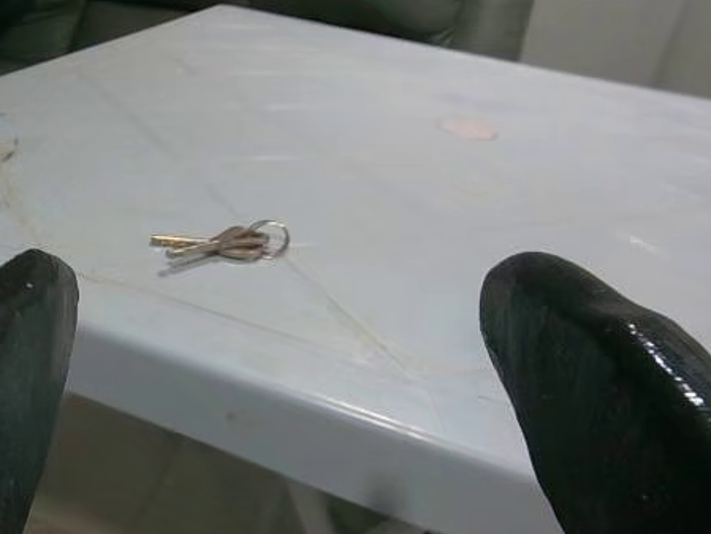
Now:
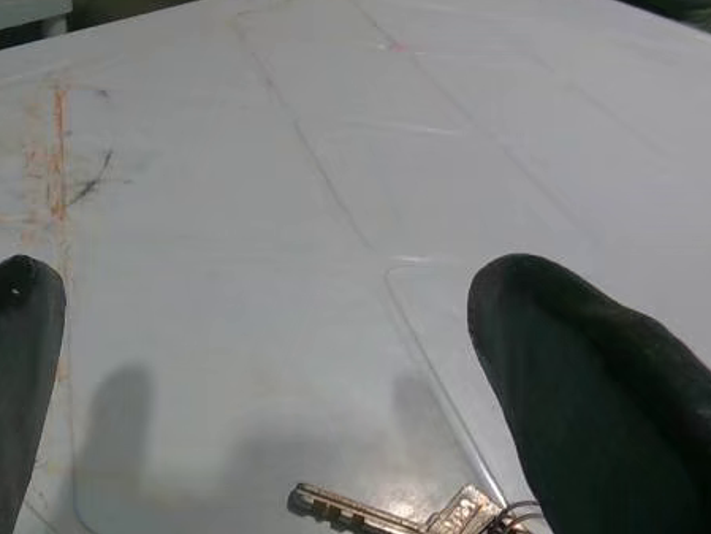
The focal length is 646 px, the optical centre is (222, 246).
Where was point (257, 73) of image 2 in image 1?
[98, 94]
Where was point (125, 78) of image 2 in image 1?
[12, 105]
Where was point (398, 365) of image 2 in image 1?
[200, 199]
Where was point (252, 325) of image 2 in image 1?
[119, 195]
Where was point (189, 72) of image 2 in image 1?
[53, 98]
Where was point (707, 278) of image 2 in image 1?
[375, 151]
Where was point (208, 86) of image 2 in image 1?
[67, 103]
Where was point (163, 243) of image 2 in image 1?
[61, 171]
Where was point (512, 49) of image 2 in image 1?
[270, 63]
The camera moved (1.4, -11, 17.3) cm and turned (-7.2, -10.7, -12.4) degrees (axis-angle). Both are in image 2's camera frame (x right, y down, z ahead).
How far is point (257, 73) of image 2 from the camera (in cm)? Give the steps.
In image 1: (98, 94)
Lens distortion: small
With the camera's turn undone = (98, 94) rotated by (7.2, 10.7, 12.4) degrees = (262, -3)
Disparity in y = -3 - 73 = -76 px
Pixels from centre = -3 - 246 = -249 px
Depth = (focal length * move down - pixels from centre * move ahead) / disparity = (646 * (-11) - (-249) * 17.3) / (-76) = (-7106 - (-4307.7)) / (-76) = -2798.3 / (-76) = 36.8 cm
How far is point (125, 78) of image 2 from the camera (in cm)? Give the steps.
In image 1: (12, 105)
Lens distortion: small
With the camera's turn undone = (12, 105) rotated by (7.2, 10.7, 12.4) degrees = (176, -5)
Disparity in y = -5 - 78 = -83 px
Pixels from centre = -5 - 246 = -251 px
Depth = (focal length * move down - pixels from centre * move ahead) / disparity = (646 * (-11) - (-251) * 17.3) / (-83) = (-7106 - (-4342.3)) / (-83) = -2763.7 / (-83) = 33.3 cm
